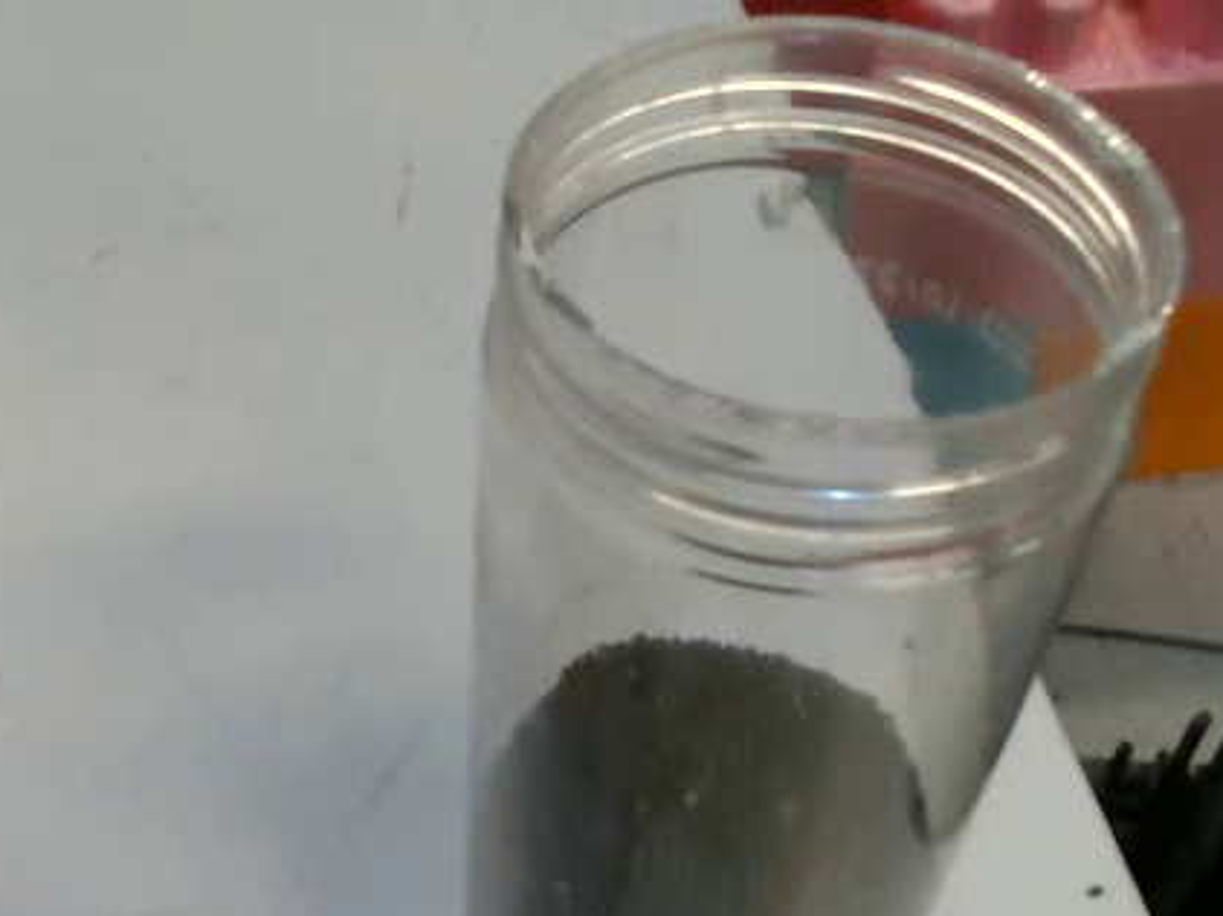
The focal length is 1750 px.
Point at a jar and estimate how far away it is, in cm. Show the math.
Position in the image: (841, 276)
Opposite edges: (476, 549), (1015, 709)
Size in the image = sqrt((1015 - 476)^2 + (709 - 549)^2) = 562 px
Real size: about 5.9 cm
Distance from the camera = focal length * real size / size in the image = 1750 * 5.9 / 562 = 18.4 cm
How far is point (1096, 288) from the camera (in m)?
0.164
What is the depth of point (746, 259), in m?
0.184
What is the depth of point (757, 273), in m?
0.185
